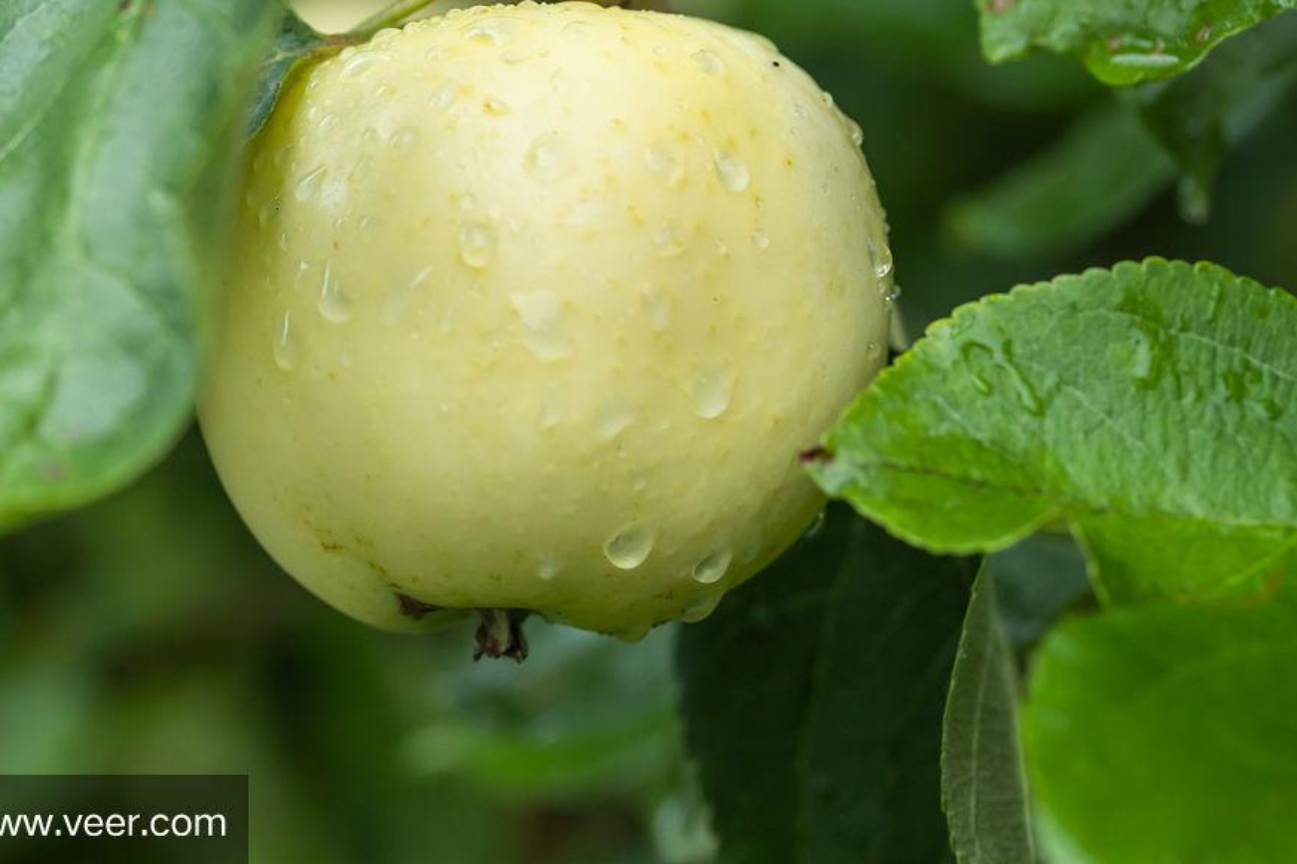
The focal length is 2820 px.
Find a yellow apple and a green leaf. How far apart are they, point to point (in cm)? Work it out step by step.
Yellow apple: pixel (543, 316), depth: about 28.1 cm
Green leaf: pixel (40, 202), depth: about 26.1 cm
Gap across the image: about 4.8 cm
Depth gap = 28.1 - 26.1 = 2.0 cm
Total distance = sqrt(gap across the image^2 + depth gap^2) = sqrt(4.8^2 + 2.0^2) = 5.2 cm
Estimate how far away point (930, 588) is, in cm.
36.7
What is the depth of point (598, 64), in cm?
29.2
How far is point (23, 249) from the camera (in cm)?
26.0
